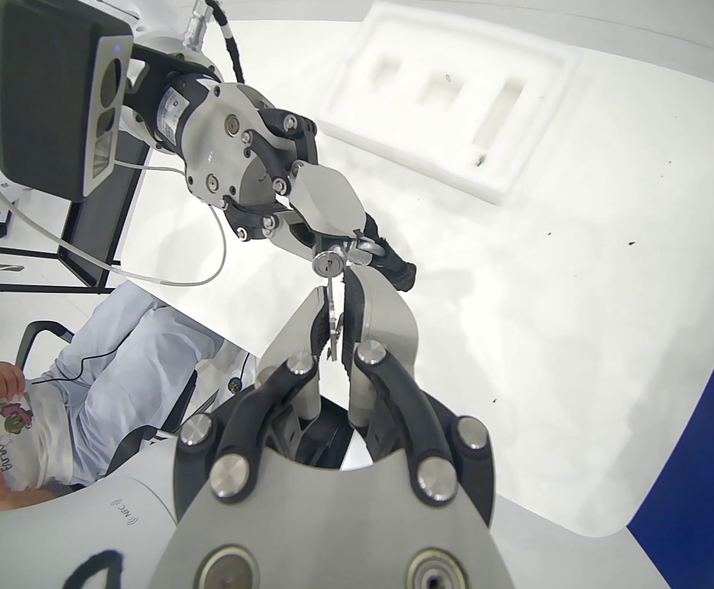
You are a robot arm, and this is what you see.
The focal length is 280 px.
- I'm trying to tell which is farther from the camera, point (x=347, y=396) or the keyhole at pixel (x=329, y=263).
- point (x=347, y=396)
- Distance, point (x=494, y=314) to point (x=198, y=141), in centimetres?
- It comes to 38.0 cm.
- Let me know whether point (x=398, y=53) is farther from the camera than 80 cm.
- No.
- i need the depth for point (x=198, y=141)
(in centimetres)
- It's 16.5 cm away.
